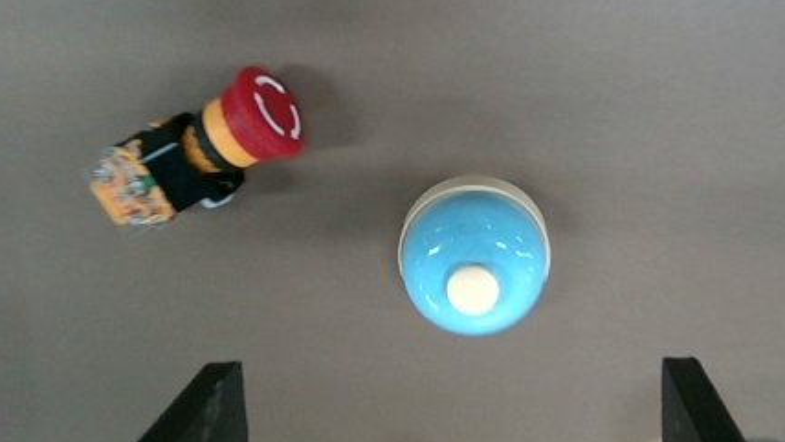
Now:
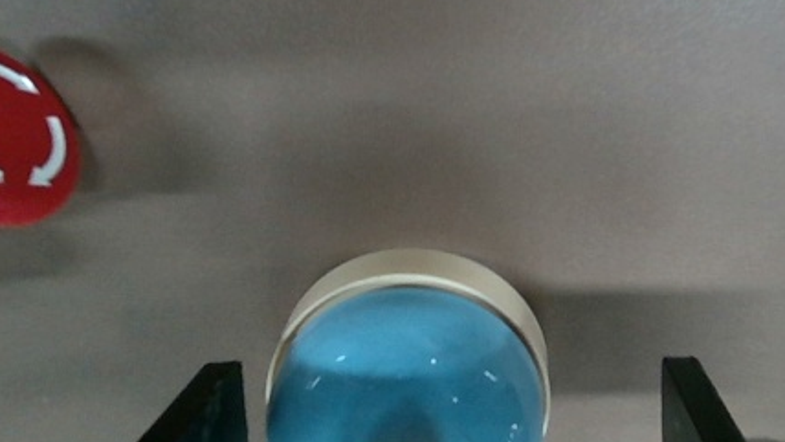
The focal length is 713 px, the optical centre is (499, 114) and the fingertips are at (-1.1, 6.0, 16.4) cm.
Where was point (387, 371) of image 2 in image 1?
[465, 231]
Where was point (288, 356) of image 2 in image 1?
[412, 226]
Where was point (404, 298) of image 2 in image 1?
[473, 196]
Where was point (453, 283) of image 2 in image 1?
[499, 190]
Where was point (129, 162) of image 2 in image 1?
[324, 130]
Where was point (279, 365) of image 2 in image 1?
[407, 232]
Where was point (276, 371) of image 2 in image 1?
[405, 235]
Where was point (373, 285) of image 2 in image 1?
[456, 191]
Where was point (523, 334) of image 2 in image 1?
[534, 217]
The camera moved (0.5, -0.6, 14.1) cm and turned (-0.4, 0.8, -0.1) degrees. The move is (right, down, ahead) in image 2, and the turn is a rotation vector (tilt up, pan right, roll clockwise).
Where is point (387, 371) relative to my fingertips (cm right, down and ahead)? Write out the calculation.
Same point in image 1: (465, 231)
Lens distortion: small
With the camera's turn undone = (465, 231) rotated by (0.4, -0.8, 0.1) degrees = (455, 226)
Shift in y = 226 - 371 = -145 px
Pixels from centre = 226 - 114 = 112 px
Depth = (focal length * move down - pixels from centre * move ahead) / shift = (713 * (-0.6) - 112 * 14.1) / (-145) = (-427.8 - 1579.2) / (-145) = -2007 / (-145) = 13.8 cm
Right of the camera = (x - centre x) * depth / focal length = (387 - 499) * 13.8 / 713 = -2.2 cm
Down from the camera = (y - centre y) * depth / focal length = (371 - 114) * 13.8 / 713 = 5.0 cm
Offset = (right, down, depth) - fingertips = (-2.2, 5.0, 13.8) - (-1.1, 6.0, 16.4) = (-1.1, -1.0, -2.6) cm
If I closed now, would that point be between the fingertips? maybe
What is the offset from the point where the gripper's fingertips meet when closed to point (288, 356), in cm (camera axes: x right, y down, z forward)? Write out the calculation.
Same point in image 1: (412, 226)
Lens distortion: small
With the camera's turn undone = (412, 226) rotated by (0.4, -0.8, 0.1) degrees = (402, 221)
Shift in y = 221 - 356 = -135 px
Pixels from centre = 221 - 114 = 107 px
Depth = (focal length * move down - pixels from centre * move ahead) / shift = (713 * (-0.6) - 107 * 14.1) / (-135) = (-427.8 - 1508.7) / (-135) = -1936.5 / (-135) = 14.3 cm
Right of the camera = (x - centre x) * depth / focal length = (288 - 499) * 14.3 / 713 = -4.2 cm
Down from the camera = (y - centre y) * depth / focal length = (356 - 114) * 14.3 / 713 = 4.9 cm
Offset = (right, down, depth) - fingertips = (-4.2, 4.9, 14.3) - (-1.1, 6.0, 16.4) = (-3.1, -1.1, -2.1) cm
If I closed now, would that point be between the fingertips? maybe
